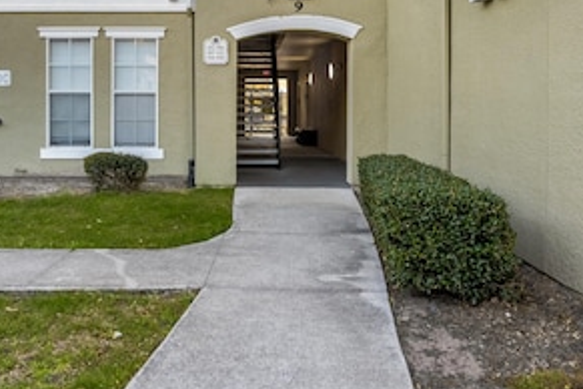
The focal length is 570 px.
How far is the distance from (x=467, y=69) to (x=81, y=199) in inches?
212

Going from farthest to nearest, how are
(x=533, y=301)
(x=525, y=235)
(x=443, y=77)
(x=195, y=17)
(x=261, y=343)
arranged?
1. (x=195, y=17)
2. (x=443, y=77)
3. (x=525, y=235)
4. (x=533, y=301)
5. (x=261, y=343)

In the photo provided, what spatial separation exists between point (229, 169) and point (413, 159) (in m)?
3.30

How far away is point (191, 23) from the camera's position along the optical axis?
9.36m

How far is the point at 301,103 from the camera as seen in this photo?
18.9 meters

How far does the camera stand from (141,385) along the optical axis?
321 cm

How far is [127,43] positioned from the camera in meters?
9.47

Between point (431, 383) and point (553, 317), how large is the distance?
1338 mm

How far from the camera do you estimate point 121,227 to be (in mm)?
6564

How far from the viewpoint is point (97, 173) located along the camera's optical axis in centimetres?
869

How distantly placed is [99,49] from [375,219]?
6232 mm

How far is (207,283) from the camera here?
190 inches

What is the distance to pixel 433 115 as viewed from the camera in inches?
279

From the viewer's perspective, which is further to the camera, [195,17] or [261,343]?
[195,17]

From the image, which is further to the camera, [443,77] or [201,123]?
[201,123]

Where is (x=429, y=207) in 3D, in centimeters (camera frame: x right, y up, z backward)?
(98, -7, -421)

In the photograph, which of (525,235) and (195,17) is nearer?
(525,235)

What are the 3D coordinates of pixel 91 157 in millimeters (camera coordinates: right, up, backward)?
(-3064, 597, -8704)

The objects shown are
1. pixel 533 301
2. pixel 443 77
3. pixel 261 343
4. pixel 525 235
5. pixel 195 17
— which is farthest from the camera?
pixel 195 17

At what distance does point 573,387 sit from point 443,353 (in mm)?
711

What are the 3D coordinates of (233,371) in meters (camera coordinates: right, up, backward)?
(-0.33, -0.96, -3.38)

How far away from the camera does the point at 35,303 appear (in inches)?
172

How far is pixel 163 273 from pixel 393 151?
16.1 ft
